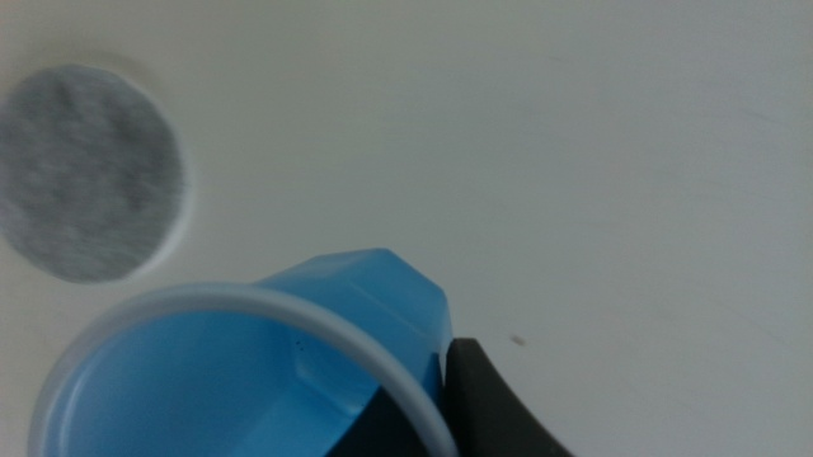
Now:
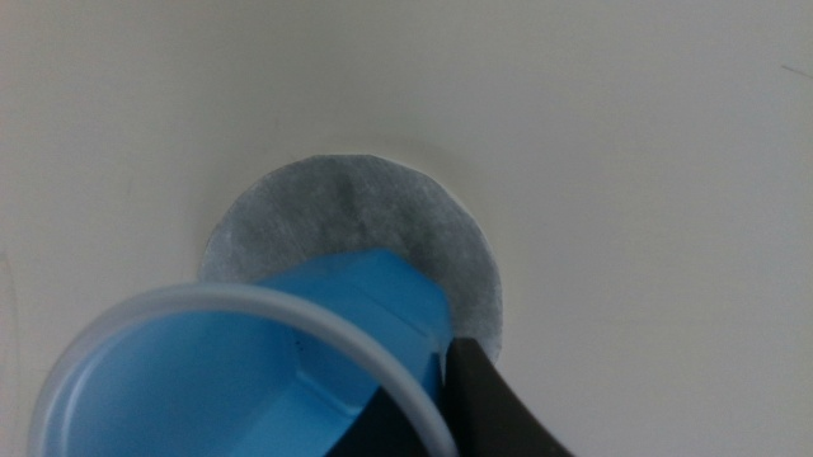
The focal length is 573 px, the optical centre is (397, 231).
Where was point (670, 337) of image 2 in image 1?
[300, 170]
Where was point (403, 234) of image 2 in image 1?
[109, 122]
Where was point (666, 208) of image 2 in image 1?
[282, 85]
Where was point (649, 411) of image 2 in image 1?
[297, 224]
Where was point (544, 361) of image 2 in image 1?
[223, 200]
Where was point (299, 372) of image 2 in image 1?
moved
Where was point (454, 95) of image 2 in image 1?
[134, 28]
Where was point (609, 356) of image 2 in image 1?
[264, 190]
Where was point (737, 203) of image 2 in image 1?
[325, 75]
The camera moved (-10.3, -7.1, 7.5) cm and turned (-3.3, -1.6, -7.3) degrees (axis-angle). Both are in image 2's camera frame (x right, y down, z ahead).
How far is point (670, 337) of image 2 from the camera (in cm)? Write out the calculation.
In image 1: (300, 170)
Lens distortion: small
Corrected for the turn = (300, 170) rotated by (3.3, 1.6, 7.3) degrees = (326, 126)
Shift in x = 326 - 670 = -344 px
Pixels from centre = 326 - 397 = -71 px
Depth = (focal length * move right - pixels from centre * move ahead) / shift = (573 * (-10.3) - (-71) * 7.5) / (-344) = (-5901.9 - (-532.5)) / (-344) = -5369.4 / (-344) = 15.6 cm
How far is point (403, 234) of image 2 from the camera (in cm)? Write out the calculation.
In image 1: (109, 122)
Lens distortion: small
Corrected for the turn = (109, 122) rotated by (3.3, 1.6, 7.3) degrees = (143, 54)
Shift in x = 143 - 403 = -260 px
Pixels from centre = 143 - 397 = -254 px
Depth = (focal length * move right - pixels from centre * move ahead) / shift = (573 * (-10.3) - (-254) * 7.5) / (-260) = (-5901.9 - (-1905)) / (-260) = -3996.9 / (-260) = 15.4 cm
